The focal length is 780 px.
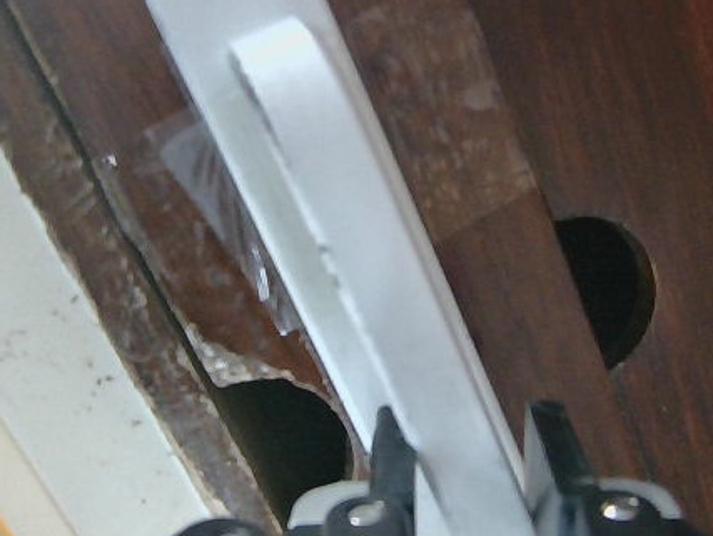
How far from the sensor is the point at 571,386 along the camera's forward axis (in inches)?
6.99

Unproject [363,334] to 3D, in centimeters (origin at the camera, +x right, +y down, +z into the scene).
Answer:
(0.1, 1.1, 13.0)

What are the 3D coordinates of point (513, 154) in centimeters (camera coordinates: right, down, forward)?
(3.3, -2.4, 16.2)

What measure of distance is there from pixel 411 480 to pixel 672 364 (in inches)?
3.52

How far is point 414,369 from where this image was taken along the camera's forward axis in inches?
5.16

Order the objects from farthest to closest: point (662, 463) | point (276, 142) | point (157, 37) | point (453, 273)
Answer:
point (662, 463) → point (453, 273) → point (157, 37) → point (276, 142)

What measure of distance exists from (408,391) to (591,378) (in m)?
0.065

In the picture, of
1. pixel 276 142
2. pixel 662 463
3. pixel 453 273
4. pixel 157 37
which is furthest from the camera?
pixel 662 463

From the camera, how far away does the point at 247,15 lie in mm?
139

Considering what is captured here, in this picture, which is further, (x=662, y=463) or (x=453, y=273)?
(x=662, y=463)

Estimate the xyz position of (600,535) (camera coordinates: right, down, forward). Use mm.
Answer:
(32, 35, 101)

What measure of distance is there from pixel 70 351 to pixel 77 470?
2.6 centimetres

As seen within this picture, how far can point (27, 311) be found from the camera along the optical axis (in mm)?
160

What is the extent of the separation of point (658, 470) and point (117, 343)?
0.423 ft

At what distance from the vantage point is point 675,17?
16.1cm

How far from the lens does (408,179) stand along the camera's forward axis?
0.160m

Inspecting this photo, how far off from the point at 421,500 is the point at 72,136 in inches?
3.70

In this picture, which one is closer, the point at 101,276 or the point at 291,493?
the point at 101,276

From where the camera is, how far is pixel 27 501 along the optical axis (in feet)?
0.559

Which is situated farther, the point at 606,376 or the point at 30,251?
the point at 606,376

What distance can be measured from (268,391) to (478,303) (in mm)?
49

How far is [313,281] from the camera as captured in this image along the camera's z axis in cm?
15.0

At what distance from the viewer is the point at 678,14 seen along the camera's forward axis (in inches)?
6.35
